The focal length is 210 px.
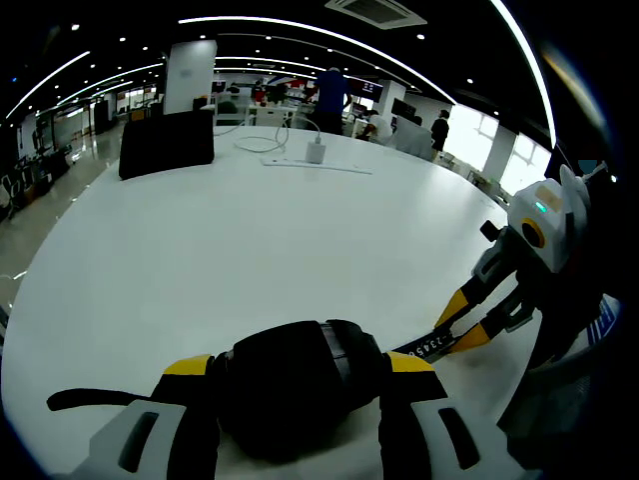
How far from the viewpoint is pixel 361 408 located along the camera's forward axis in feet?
0.400

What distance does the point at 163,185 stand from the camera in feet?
0.992

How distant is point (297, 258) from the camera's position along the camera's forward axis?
0.230 meters

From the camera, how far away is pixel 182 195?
285 millimetres

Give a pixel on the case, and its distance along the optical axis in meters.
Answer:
(295, 386), 0.056 meters

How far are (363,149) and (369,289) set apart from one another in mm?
826

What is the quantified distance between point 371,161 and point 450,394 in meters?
0.714

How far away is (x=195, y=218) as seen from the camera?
0.249 m

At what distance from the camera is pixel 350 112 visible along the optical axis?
10.182ft

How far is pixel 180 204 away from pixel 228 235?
4.42 inches

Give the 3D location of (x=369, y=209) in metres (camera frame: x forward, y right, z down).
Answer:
(0.361, 0.109, -0.078)

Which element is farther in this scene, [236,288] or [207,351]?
[236,288]

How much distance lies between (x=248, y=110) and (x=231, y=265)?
2.970 metres

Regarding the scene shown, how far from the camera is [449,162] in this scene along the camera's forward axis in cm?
424.4

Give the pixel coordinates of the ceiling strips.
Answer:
(301, 25)

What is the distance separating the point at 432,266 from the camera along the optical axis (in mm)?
271

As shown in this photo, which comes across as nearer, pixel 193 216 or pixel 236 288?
pixel 236 288

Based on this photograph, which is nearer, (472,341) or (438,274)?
(472,341)

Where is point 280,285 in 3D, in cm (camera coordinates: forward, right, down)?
(19.8, -2.6, 3.0)
